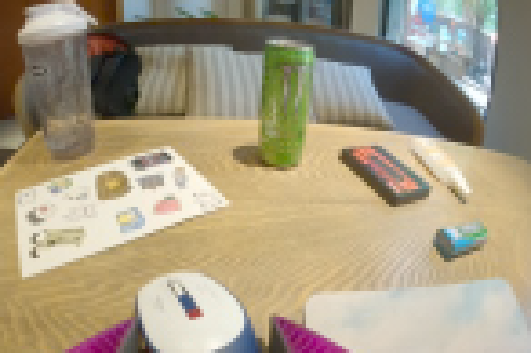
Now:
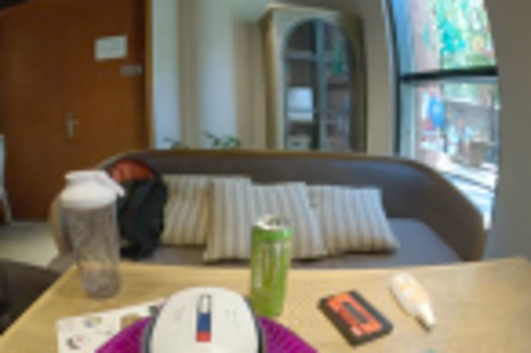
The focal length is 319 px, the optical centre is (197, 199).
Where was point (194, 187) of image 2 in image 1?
[170, 56]
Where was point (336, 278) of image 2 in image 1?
[352, 133]
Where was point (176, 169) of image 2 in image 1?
[149, 40]
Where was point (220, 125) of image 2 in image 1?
[193, 2]
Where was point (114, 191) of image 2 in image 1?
[84, 19]
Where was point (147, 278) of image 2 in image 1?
[125, 132]
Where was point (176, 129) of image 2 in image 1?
[147, 8]
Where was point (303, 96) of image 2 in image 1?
out of view
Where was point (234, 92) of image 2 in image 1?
out of view
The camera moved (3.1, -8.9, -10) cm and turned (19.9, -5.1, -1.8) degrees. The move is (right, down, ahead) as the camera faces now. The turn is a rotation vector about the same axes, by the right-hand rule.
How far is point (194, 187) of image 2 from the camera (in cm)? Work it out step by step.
Match in image 1: (170, 56)
Lens distortion: too large to triangulate
Estimated depth: about 149.3 cm
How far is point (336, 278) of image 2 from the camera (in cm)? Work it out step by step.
Match in image 1: (352, 133)
Lens distortion: too large to triangulate
Estimated depth: about 56.4 cm
